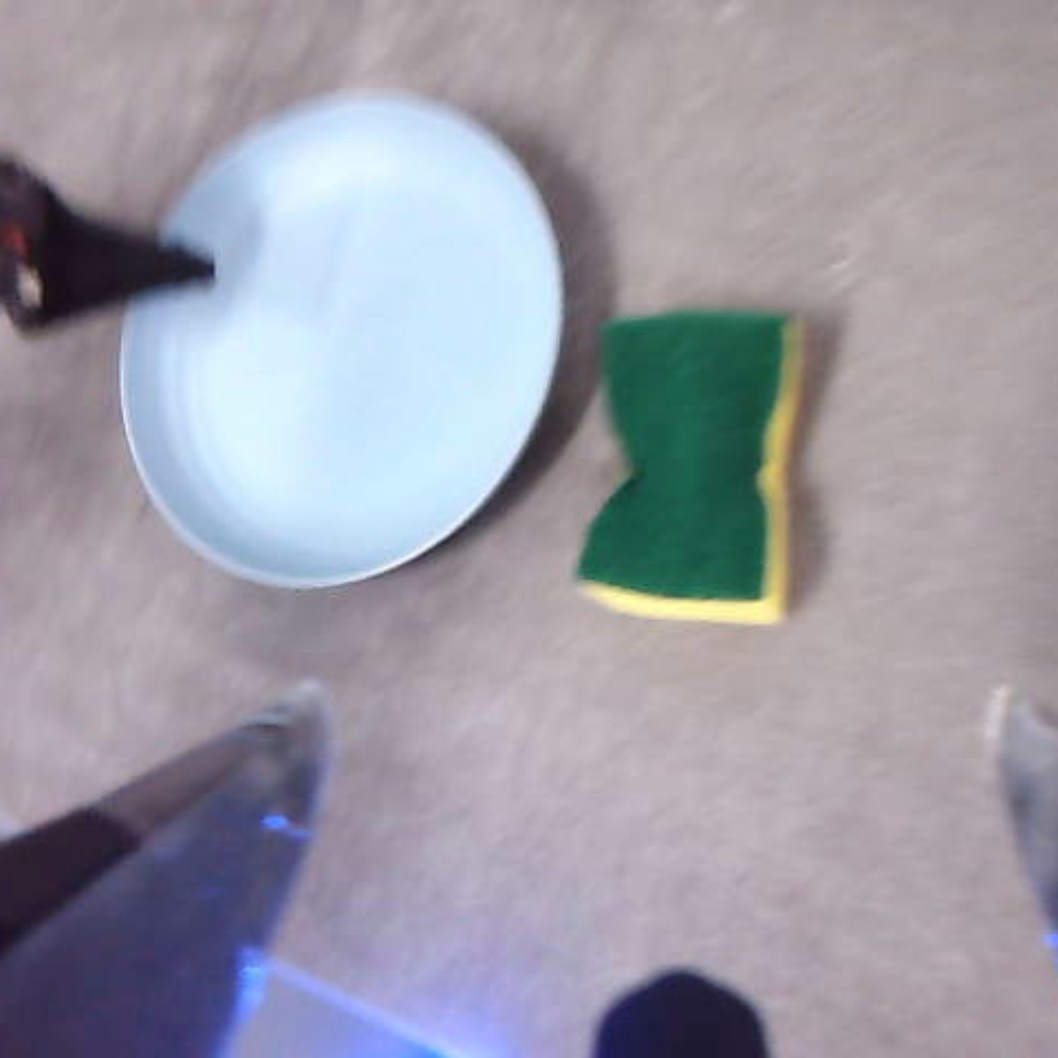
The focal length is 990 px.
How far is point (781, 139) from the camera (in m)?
0.379
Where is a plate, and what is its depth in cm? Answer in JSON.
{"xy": [331, 402], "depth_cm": 42.0}
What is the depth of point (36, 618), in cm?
46.1
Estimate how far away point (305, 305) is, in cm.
43.8
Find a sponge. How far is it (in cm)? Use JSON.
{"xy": [688, 541], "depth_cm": 32.0}
